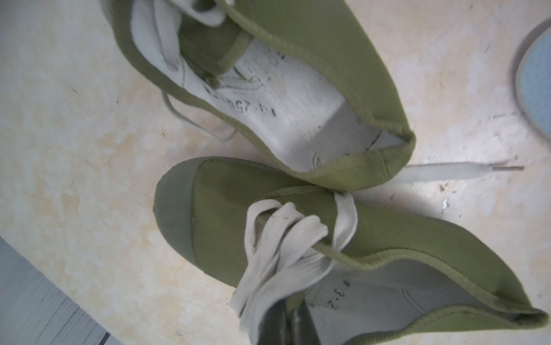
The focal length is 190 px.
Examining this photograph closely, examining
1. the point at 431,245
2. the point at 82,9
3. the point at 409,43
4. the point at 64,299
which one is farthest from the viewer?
the point at 64,299

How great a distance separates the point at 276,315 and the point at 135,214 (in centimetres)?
22.7

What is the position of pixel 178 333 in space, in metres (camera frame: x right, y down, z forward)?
(-0.140, 0.197, 0.265)

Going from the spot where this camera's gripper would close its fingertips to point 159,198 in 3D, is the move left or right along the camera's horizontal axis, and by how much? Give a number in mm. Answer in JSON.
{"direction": "left", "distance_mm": 117}

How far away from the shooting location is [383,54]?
13.9 centimetres

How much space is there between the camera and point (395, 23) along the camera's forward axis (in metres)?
0.13

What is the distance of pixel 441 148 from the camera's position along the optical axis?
0.487 ft

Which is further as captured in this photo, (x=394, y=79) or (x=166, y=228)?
(x=166, y=228)

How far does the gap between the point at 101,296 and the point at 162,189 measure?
225 millimetres

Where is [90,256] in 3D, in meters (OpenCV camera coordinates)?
(-0.253, 0.094, 0.256)

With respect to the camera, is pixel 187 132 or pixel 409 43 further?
pixel 187 132

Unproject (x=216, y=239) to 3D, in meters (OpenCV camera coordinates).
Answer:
(-0.056, 0.049, 0.169)

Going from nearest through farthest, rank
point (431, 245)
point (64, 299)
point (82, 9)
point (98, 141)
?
point (431, 245) < point (82, 9) < point (98, 141) < point (64, 299)

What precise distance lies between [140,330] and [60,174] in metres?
0.22

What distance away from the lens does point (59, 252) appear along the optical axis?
266 mm

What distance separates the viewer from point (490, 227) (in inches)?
6.17

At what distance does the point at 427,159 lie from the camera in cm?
15.2

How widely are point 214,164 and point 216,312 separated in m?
0.18

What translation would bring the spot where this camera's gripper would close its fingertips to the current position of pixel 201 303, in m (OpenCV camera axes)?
(-0.100, 0.094, 0.147)

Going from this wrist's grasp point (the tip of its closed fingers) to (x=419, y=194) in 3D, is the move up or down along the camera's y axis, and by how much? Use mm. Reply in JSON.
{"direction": "up", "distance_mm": 40}

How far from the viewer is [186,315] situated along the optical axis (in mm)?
252

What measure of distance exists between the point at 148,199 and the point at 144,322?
0.18 m

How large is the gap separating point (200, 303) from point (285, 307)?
220 mm

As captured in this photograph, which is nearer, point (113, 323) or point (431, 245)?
point (431, 245)

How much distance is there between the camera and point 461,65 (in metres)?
0.13

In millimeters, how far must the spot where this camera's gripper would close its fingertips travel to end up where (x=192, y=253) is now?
127

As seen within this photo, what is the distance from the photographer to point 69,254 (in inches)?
10.35
